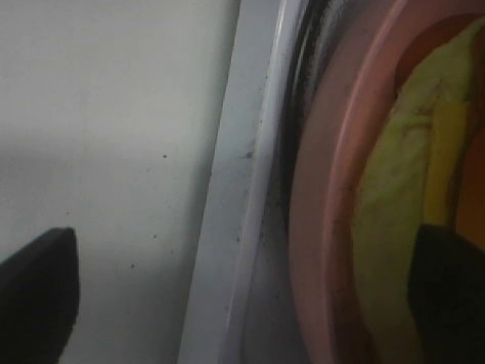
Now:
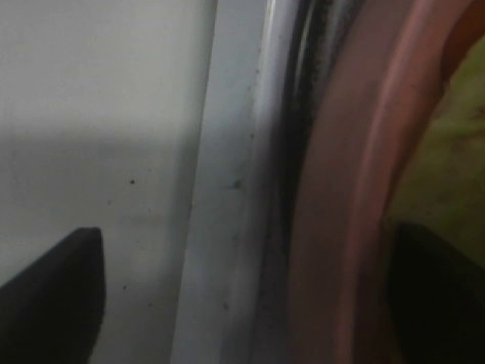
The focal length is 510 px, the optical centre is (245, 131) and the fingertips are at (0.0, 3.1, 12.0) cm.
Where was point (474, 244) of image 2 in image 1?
[412, 202]
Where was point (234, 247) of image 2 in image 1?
[245, 198]
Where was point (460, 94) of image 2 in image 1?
[407, 98]
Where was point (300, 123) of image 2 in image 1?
[296, 114]
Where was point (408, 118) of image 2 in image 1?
[372, 114]
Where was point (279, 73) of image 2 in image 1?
[282, 80]
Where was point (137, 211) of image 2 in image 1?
[167, 179]
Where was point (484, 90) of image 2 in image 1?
[422, 96]
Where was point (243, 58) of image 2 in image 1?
[255, 67]
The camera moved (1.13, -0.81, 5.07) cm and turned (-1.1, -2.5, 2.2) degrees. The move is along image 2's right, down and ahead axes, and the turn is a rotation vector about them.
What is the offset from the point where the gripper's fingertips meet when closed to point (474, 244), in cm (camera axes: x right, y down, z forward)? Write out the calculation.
In image 1: (412, 202)
Lens distortion: small
Without the rotation = (412, 202) rotated by (1.1, 2.5, -2.2) degrees = (439, 186)
Disparity in y = 186 − 244 = -58 px
Pixels from centre = 186 − 131 = 55 px
Depth = (focal length × move down − pixels from centre × move ahead) ÷ disparity = (510 × (-0.81) − 55 × 5.07) ÷ (-58) = (-413.1 − 278.85) ÷ (-58) = -691.95 ÷ (-58) = 11.9 cm
Right of the camera = (x − centre x) × depth ÷ focal length = (474 − 245) × 11.9 ÷ 510 = 5.3 cm
Down from the camera = (y − centre y) × depth ÷ focal length = (244 − 131) × 11.9 ÷ 510 = 2.6 cm
From the fingertips = (right, down, depth) − fingertips = (5.3, 2.6, 11.9) − (0.0, 3.1, 12.0) = (5.3, -0.5, -0.1) cm
Is that point where the fingertips would close? no
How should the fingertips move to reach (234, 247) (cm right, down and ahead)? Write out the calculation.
In image 1: (245, 198)
Lens distortion: small
Without the rotation = (245, 198) rotated by (1.1, 2.5, -2.2) degrees = (270, 188)
Disparity in y = 188 − 247 = -59 px
Pixels from centre = 188 − 131 = 57 px
Depth = (focal length × move down − pixels from centre × move ahead) ÷ disparity = (510 × (-0.81) − 57 × 5.07) ÷ (-59) = (-413.1 − 288.99) ÷ (-59) = -702.09 ÷ (-59) = 11.9 cm
Right of the camera = (x − centre x) × depth ÷ focal length = (234 − 245) × 11.9 ÷ 510 = -0.3 cm
Down from the camera = (y − centre y) × depth ÷ focal length = (247 − 131) × 11.9 ÷ 510 = 2.7 cm
From the fingertips = (right, down, depth) − fingertips = (-0.3, 2.7, 11.9) − (0.0, 3.1, 12.0) = (-0.3, -0.4, -0.1) cm
Is that point where the fingertips would close? yes
